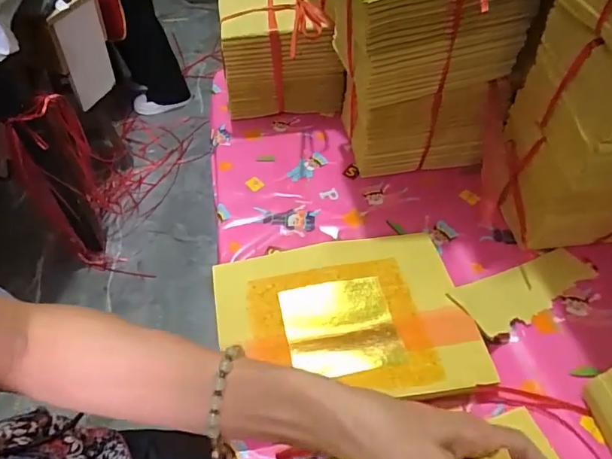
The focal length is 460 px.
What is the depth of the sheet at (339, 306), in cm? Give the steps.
Edges: (219, 347), (476, 324)
Actual size ~ 24.5 cm
Apparent size = sqrt((476 - 219)**2 + (347 - 324)**2) = 258 px
Distance from the camera = focal length * actual size / apparent size = 460 * 24.5 / 258 = 43.7 cm
